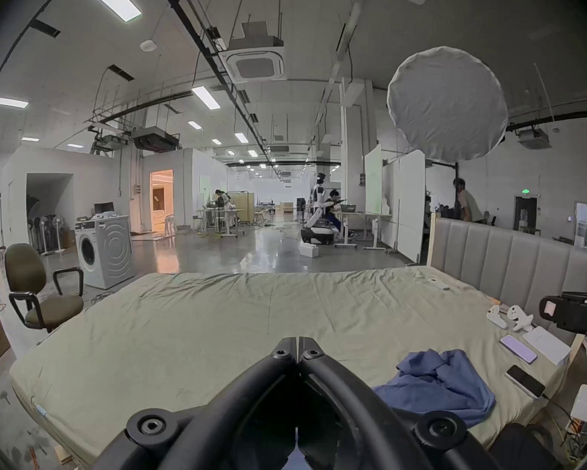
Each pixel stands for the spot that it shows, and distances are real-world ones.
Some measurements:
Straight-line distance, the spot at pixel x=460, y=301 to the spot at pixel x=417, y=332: 0.40 m.
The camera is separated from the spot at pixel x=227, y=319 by 0.71 m.
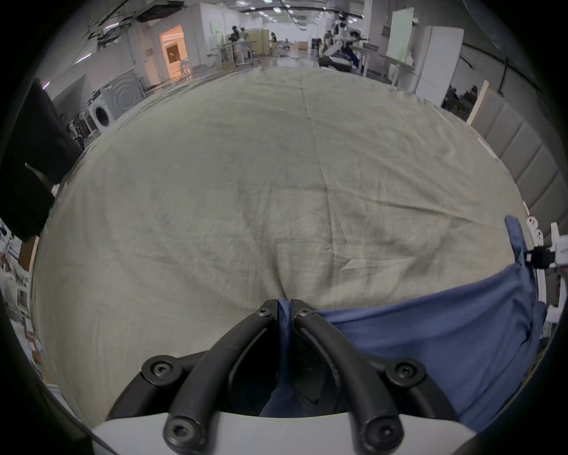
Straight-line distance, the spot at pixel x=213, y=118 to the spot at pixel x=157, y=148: 0.10 m.
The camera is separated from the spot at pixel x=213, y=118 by 0.21 m.
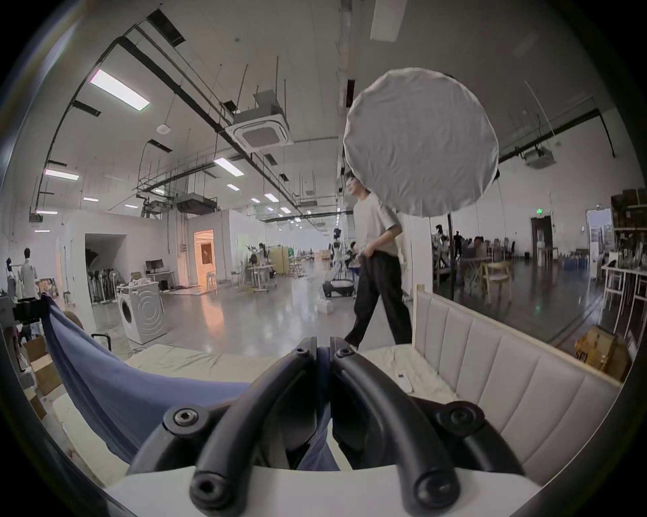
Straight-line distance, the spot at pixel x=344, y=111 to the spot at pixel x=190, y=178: 6.59 m.
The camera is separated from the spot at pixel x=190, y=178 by 6.28 m.
